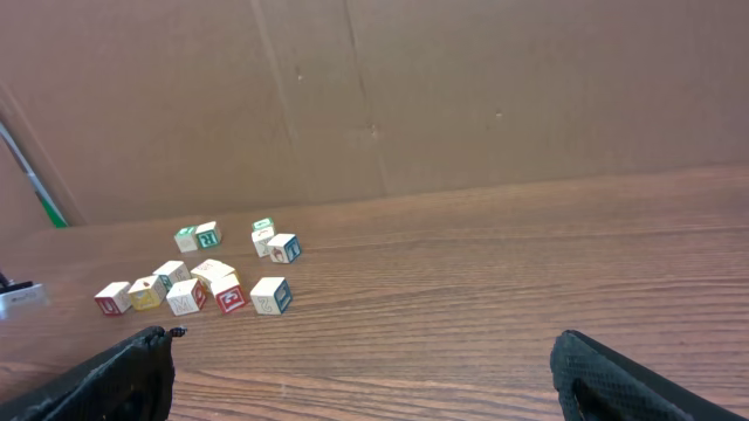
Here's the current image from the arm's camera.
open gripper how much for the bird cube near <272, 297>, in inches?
1.8 inches
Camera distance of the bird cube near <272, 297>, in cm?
41.4 centimetres
